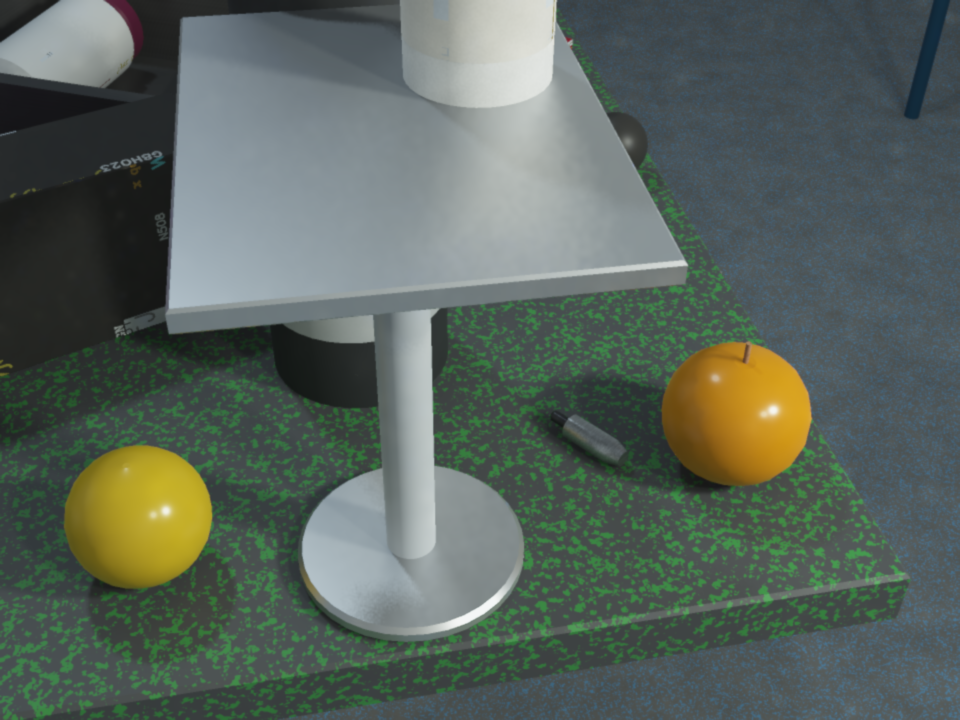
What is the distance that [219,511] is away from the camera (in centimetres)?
51.5

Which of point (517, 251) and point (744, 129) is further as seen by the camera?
point (744, 129)

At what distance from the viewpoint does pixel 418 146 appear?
357 mm

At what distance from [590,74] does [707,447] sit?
0.425 metres

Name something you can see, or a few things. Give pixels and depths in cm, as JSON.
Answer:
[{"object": "plug", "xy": [591, 438], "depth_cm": 53.8}, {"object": "ball", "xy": [137, 517], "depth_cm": 44.7}]

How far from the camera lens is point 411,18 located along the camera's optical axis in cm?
36.9

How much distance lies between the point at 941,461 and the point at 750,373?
1146 mm

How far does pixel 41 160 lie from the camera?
1.844 feet

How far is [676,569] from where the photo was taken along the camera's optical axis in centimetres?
49.2

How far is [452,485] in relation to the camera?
51.8cm

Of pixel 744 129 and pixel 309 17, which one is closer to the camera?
pixel 309 17

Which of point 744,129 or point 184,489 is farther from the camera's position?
point 744,129

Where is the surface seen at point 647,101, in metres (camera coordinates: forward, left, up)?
(2.301, -0.325, 0.502)

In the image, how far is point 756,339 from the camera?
2.008ft

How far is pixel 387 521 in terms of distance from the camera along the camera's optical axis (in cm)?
47.8

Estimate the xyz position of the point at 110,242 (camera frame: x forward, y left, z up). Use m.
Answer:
(0.576, 0.180, 0.057)

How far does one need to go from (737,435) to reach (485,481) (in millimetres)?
114

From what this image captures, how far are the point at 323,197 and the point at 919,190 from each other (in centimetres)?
191.4
